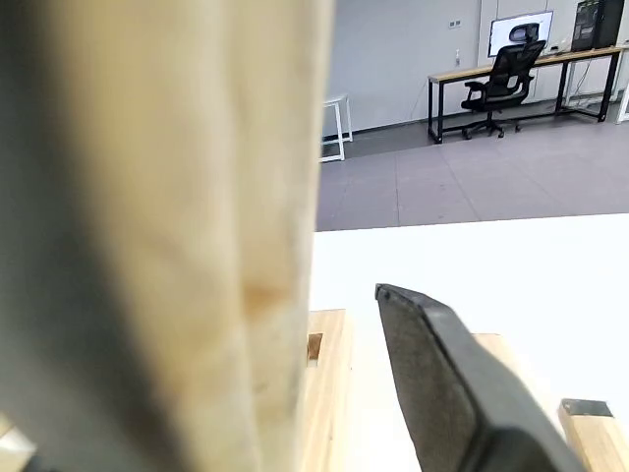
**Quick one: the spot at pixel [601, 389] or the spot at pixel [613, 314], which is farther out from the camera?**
spot at pixel [613, 314]

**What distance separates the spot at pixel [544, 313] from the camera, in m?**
0.243

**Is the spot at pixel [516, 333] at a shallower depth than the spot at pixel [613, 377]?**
no

